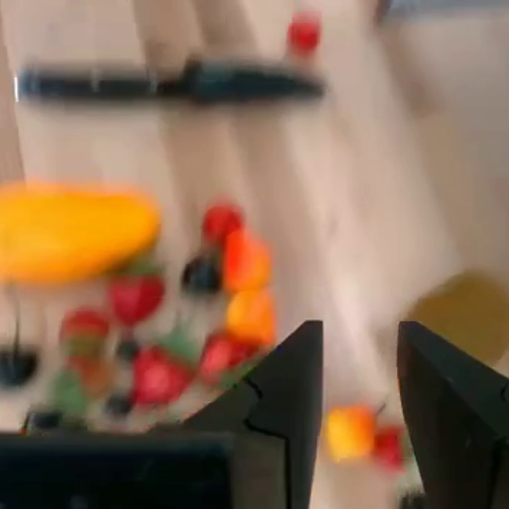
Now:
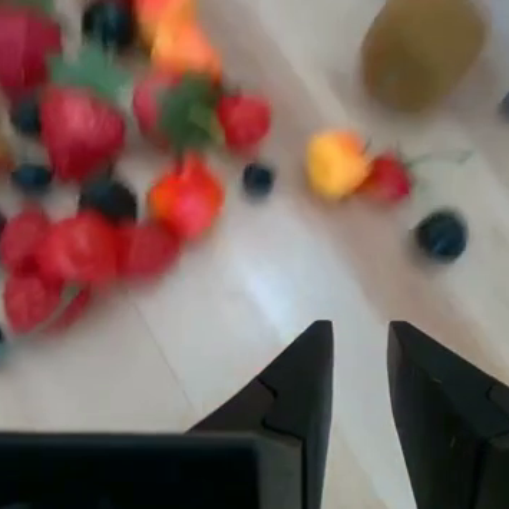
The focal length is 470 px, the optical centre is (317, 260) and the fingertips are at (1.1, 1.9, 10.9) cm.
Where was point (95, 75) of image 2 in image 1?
[177, 344]
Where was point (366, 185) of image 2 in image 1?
[377, 449]
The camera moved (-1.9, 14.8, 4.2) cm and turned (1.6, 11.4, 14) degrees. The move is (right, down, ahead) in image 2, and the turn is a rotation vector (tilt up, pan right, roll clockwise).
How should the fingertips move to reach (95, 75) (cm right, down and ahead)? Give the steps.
Match in image 1: (177, 344)
Lens distortion: small
With the camera's turn undone = (177, 344) rotated by (-1.6, -11.4, -14) degrees = (96, 411)
Disparity in y = 411 − 75 = 336 px
Pixels from centre = 411 − 260 = 151 px
Depth = (focal length × move down − pixels from centre × move ahead) ÷ disparity = (470 × 14.8 − 151 × 4.2) ÷ 336 = (6956 − 634.2) ÷ 336 = 6321.8 ÷ 336 = 18.8 cm
Right of the camera ≈ -9.0 cm
Down from the camera ≈ -7.5 cm
From the fingertips = (right, down, depth) − fingertips = (-9.0, -7.5, 18.8) − (1.1, 1.9, 10.9) = (-10.1, -9.4, 7.9) cm
Would the fingertips close on that exact spot? no
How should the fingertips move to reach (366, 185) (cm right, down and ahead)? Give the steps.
Match in image 1: (377, 449)
Lens distortion: small
With the camera's turn undone = (377, 449) rotated by (-1.6, -11.4, -14) degrees = (330, 453)
Disparity in y = 453 − 185 = 268 px
Pixels from centre = 453 − 260 = 193 px
Depth = (focal length × move down − pixels from centre × move ahead) ÷ disparity = (470 × 14.8 − 193 × 4.2) ÷ 268 = (6956 − 810.6) ÷ 268 = 6145.4 ÷ 268 = 22.9 cm
Right of the camera = (x − centre x) × depth ÷ focal length = (366 − 317) × 22.9 ÷ 470 = 2.4 cm
Down from the camera = (y − centre y) × depth ÷ focal length = (185 − 260) × 22.9 ÷ 470 = -3.7 cm
From the fingertips = (right, down, depth) − fingertips = (2.4, -3.7, 22.9) − (1.1, 1.9, 10.9) = (1.3, -5.6, 12.0) cm
Would the fingertips close on that exact spot? no
